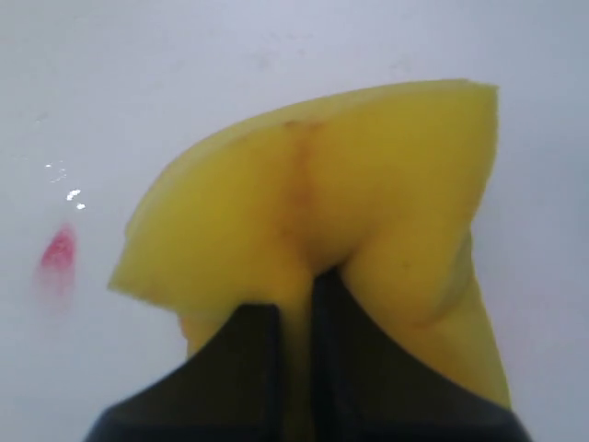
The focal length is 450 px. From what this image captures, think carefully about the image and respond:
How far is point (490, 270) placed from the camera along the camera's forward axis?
14.4 cm

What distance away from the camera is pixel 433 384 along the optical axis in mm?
66

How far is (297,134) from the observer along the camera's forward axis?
0.117 m

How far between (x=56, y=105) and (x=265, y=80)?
0.237ft

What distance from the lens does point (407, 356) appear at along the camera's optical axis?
2.97 inches

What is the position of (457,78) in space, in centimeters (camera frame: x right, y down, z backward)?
(5.1, -3.7, -14.0)

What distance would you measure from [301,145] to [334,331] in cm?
5.0

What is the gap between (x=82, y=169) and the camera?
156 mm

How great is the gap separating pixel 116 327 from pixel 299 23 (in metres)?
0.120

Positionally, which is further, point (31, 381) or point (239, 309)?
point (31, 381)

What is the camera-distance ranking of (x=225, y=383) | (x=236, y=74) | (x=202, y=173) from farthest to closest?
1. (x=236, y=74)
2. (x=202, y=173)
3. (x=225, y=383)

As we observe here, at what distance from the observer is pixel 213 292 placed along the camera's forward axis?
0.110m

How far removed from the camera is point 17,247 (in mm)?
160

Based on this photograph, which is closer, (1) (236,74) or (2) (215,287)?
(2) (215,287)

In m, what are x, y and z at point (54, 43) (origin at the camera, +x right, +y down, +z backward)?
(-0.081, -0.053, -0.155)

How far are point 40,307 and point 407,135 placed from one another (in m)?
0.137

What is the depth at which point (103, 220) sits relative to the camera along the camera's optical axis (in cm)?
15.7
